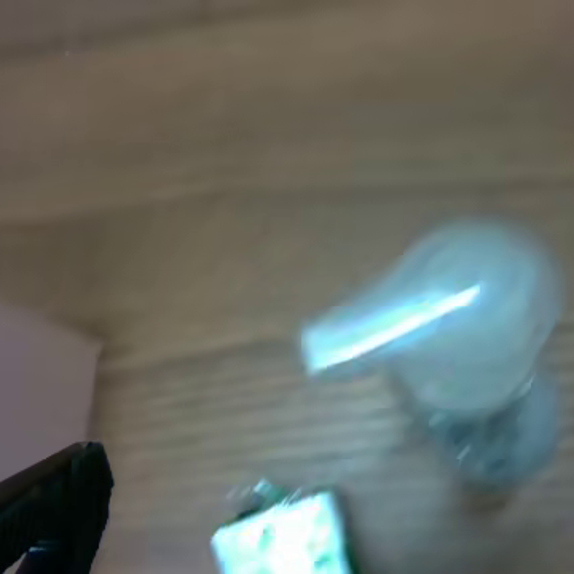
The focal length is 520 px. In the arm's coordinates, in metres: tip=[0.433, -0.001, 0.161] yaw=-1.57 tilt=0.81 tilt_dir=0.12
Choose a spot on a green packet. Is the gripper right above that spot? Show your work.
Green packet: at (286, 541)
Going straight down, the gripper lands at: (393, 483)
Gap right in the picture: about -0.045 m
Gap up in the picture: about -0.024 m
Picture right, in the arm's axes = (cos(yaw), sin(yaw)) = (cos(-1.57), sin(-1.57)) = (0.001, -1.000)
Picture up, in the arm's axes = (-sin(yaw), cos(yaw)) = (1.000, 0.001)
Move = gap right * picture right + gap up * picture up = -0.045 * (0.001, -1.000) + (-0.024) * (1.000, 0.001) = (-0.024, 0.045) m
Goal = tip + move = (0.433, -0.001) + (-0.024, 0.045) = (0.409, 0.044) m
Length of the move = sqrt((-0.024)^2 + 0.045^2) = 0.051 m
Lined up (within 0.02 m)? 0.051 >= 0.02, so no
